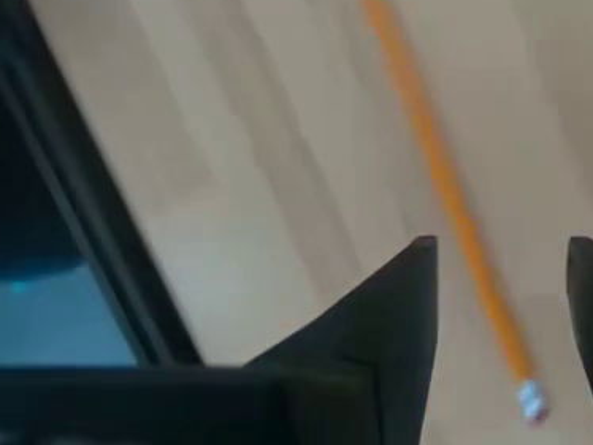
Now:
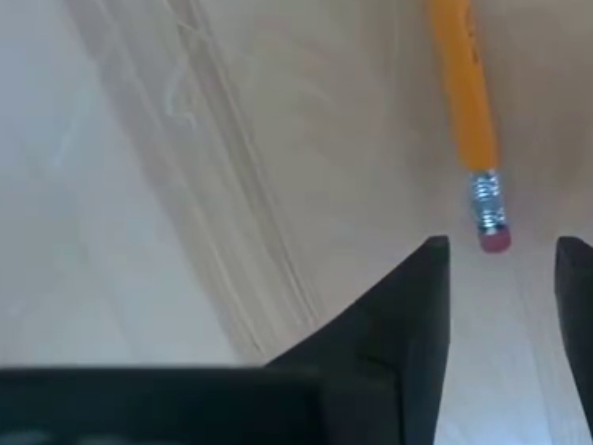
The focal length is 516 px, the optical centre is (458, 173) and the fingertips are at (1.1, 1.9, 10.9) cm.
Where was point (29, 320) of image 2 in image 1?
out of view
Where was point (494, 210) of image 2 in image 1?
[538, 403]
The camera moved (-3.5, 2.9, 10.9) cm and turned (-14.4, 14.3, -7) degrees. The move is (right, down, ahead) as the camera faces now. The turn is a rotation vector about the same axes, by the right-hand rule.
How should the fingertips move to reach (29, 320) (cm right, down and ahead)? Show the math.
In image 1: out of view, so can't triangulate
Depth ≈ 11.9 cm
Right of the camera = (x − centre x) × depth / focal length = (29 − 458) × 11.9 / 516 = -9.9 cm
Down from the camera = (y − centre y) × depth / focal length = (320 − 173) × 11.9 / 516 = 3.4 cm
Offset = (right, down, depth) − fingertips = (-9.9, 3.4, 11.9) − (1.1, 1.9, 10.9) = (-11.0, 1.5, 1.0) cm
Between the fingers? no
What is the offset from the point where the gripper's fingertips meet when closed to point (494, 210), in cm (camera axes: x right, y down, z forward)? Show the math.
In image 1: (538, 403)
Lens distortion: small
With the camera's turn undone = (538, 403) rotated by (14.4, -14.3, 7) degrees = (388, 260)
Shift in x = 388 − 494 = -106 px
Pixels from centre = 388 − 458 = -70 px
Depth = (focal length × move right − pixels from centre × move ahead) / shift = (516 × (-3.5) − (-70) × 10.9) / (-106) = (-1806 − (-763)) / (-106) = -1043 / (-106) = 9.8 cm
Right of the camera = (x − centre x) × depth / focal length = (494 − 458) × 9.8 / 516 = 0.7 cm
Down from the camera = (y − centre y) × depth / focal length = (210 − 173) × 9.8 / 516 = 0.7 cm
Offset = (right, down, depth) − fingertips = (0.7, 0.7, 9.8) − (1.1, 1.9, 10.9) = (-0.4, -1.2, -1.1) cm
Between the fingers? maybe
